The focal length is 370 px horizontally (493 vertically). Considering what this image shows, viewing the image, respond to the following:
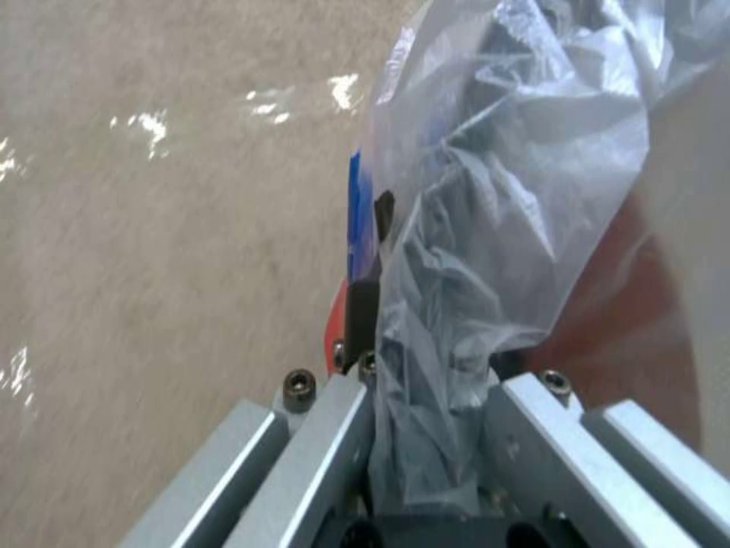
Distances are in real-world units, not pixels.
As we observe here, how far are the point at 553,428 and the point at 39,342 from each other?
0.427 meters

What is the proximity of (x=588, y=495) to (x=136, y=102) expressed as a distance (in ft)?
1.591

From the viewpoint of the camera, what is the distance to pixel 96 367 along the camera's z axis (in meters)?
0.341

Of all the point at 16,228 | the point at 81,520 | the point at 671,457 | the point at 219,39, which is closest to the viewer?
the point at 671,457

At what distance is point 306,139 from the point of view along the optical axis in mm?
449

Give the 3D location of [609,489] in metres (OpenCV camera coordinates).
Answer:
(0.042, 0.028, 0.064)

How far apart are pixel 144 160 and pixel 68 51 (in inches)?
5.03

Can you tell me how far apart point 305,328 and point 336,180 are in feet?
0.460

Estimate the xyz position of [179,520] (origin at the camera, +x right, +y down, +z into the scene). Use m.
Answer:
(-0.031, 0.031, 0.062)

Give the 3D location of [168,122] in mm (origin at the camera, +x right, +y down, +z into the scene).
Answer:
(-222, -126, 413)

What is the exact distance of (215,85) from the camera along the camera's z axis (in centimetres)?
43.6

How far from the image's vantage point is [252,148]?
42.9 cm

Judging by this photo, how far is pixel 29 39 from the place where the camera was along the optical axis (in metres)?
0.396

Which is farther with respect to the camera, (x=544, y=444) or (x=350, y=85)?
(x=350, y=85)

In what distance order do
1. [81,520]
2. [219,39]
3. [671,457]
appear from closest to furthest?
[671,457]
[81,520]
[219,39]

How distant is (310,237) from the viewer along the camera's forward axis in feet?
1.386

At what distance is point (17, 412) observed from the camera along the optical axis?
1.046ft

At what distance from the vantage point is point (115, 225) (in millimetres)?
375

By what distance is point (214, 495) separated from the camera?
0.214ft

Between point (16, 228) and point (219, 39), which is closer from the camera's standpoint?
point (16, 228)

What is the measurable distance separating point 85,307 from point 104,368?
5.0cm

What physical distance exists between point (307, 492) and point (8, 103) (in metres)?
0.500

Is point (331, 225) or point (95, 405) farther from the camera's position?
point (331, 225)
